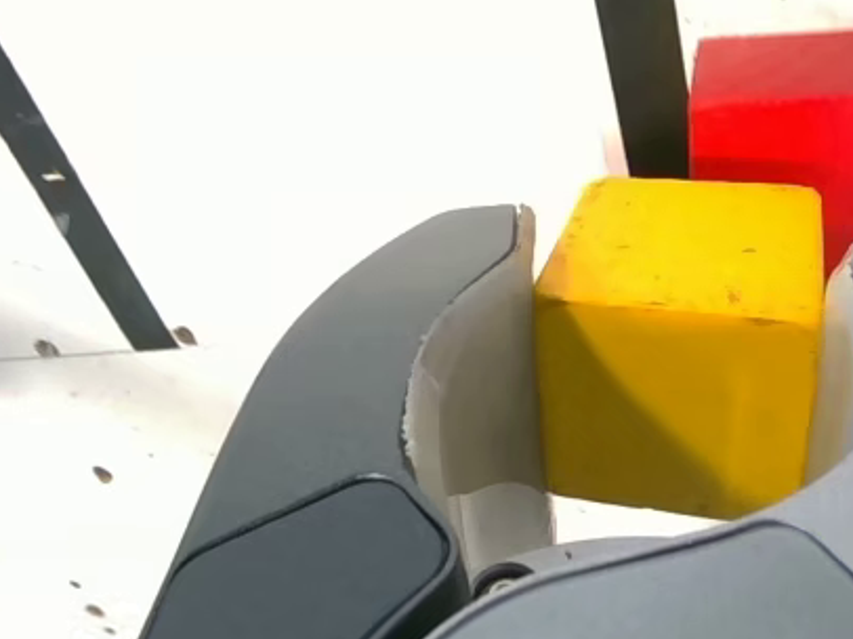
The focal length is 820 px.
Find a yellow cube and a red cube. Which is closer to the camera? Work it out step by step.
Yellow cube: pixel (677, 291), depth ≈ 11.2 cm
Red cube: pixel (795, 108), depth ≈ 15.2 cm
Depths: 11.2 < 15.2
Closer: yellow cube
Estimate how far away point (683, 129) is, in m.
0.201
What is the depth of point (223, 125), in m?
0.231
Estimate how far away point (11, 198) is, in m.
0.266
